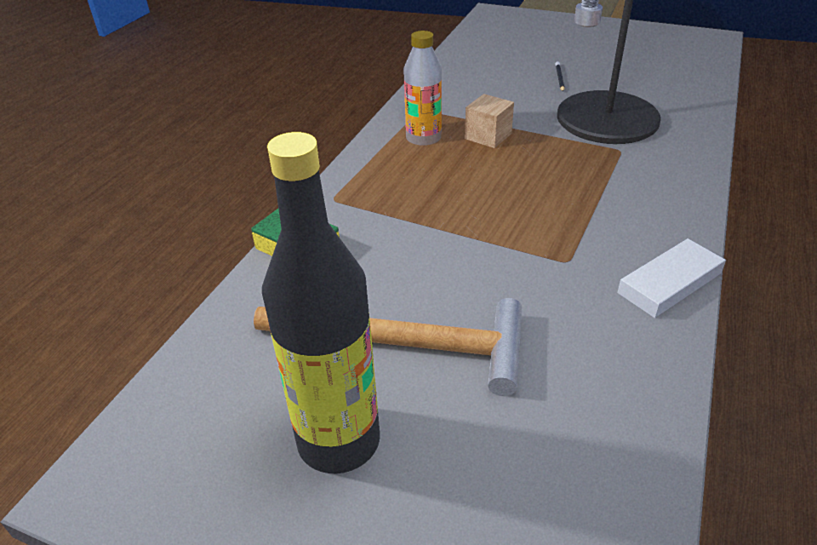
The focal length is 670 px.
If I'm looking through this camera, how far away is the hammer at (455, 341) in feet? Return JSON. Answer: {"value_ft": 2.2}
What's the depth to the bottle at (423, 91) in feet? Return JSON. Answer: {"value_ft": 3.1}
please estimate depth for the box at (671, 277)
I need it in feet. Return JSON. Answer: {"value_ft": 2.4}
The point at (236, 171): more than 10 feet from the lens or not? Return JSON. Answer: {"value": false}
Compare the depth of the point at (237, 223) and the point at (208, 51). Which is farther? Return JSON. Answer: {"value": "point at (208, 51)"}
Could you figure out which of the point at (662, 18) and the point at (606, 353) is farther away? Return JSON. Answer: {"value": "point at (662, 18)"}
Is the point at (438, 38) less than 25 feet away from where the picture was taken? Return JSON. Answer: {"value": true}
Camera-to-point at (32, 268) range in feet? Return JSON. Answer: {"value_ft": 6.8}
